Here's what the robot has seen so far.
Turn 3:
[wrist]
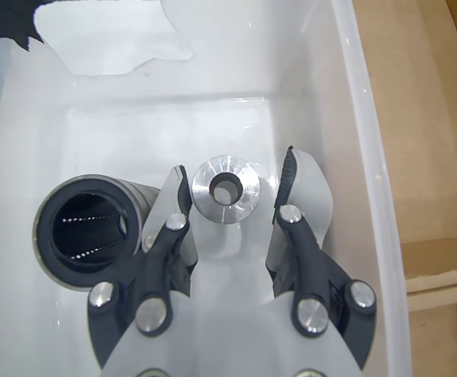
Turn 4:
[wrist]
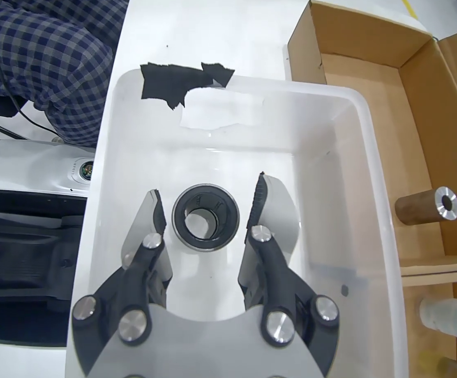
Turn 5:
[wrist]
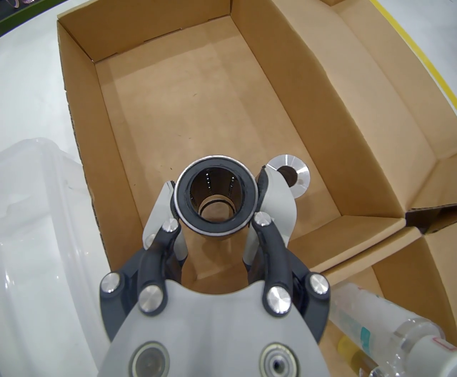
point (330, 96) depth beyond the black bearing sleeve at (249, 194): 3.4 centimeters.
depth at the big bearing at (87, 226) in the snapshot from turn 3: 12.4 centimeters.
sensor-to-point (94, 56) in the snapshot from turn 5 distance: 21.4 centimeters.
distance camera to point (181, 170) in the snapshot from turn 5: 19.3 centimeters.
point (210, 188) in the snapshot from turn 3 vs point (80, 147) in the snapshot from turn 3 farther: Point (80, 147) in the snapshot from turn 3.
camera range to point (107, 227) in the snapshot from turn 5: 12.7 centimeters.
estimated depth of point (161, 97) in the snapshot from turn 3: 17.2 centimeters.
